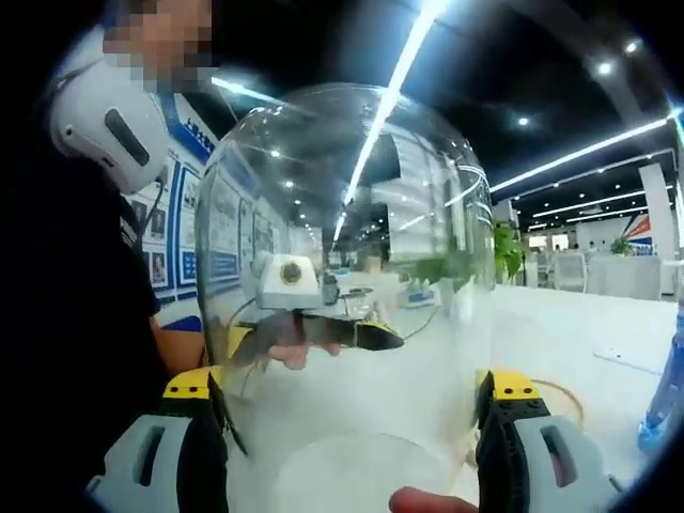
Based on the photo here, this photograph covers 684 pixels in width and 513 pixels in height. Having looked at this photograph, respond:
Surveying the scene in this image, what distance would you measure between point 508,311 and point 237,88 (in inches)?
103.34

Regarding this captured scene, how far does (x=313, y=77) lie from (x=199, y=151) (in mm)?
1450

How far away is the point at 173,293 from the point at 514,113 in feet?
13.709

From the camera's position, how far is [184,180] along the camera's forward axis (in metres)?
1.599

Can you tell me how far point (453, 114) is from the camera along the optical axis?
7.394 feet

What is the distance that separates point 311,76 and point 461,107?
5.955 feet

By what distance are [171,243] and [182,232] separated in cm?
20.8

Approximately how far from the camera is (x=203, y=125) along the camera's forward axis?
177.4cm

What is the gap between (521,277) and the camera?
3.239m

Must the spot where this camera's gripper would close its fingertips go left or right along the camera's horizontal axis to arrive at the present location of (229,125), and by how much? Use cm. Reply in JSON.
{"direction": "left", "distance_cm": 162.3}

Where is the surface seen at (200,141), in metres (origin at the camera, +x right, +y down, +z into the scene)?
(-1.618, -1.307, 1.785)

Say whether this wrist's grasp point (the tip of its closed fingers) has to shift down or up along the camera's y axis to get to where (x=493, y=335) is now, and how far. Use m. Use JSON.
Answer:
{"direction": "down", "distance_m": 0.115}

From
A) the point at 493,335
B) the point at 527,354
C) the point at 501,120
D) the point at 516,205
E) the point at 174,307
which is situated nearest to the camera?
the point at 527,354

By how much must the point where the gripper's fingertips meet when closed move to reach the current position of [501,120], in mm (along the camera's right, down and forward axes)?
(1977, -1939, 1924)

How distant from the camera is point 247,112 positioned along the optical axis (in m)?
2.152

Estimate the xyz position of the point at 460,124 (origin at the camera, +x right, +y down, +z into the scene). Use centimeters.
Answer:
(148.5, -188.5, 240.9)

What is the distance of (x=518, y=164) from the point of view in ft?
9.222

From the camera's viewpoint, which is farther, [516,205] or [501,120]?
[516,205]

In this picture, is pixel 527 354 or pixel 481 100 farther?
pixel 481 100

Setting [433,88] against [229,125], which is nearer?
[433,88]

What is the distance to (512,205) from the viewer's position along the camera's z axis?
154.17 inches

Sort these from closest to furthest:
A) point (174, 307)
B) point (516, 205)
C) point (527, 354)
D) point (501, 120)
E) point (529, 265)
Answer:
point (527, 354) → point (174, 307) → point (501, 120) → point (529, 265) → point (516, 205)

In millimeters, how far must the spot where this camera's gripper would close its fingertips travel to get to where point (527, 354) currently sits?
378

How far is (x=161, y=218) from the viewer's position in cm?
130.5

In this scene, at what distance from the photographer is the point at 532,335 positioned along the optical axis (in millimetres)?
378

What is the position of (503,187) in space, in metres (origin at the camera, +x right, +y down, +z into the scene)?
(3.126, -1.543, 3.693)

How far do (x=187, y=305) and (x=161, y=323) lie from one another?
41.9 centimetres
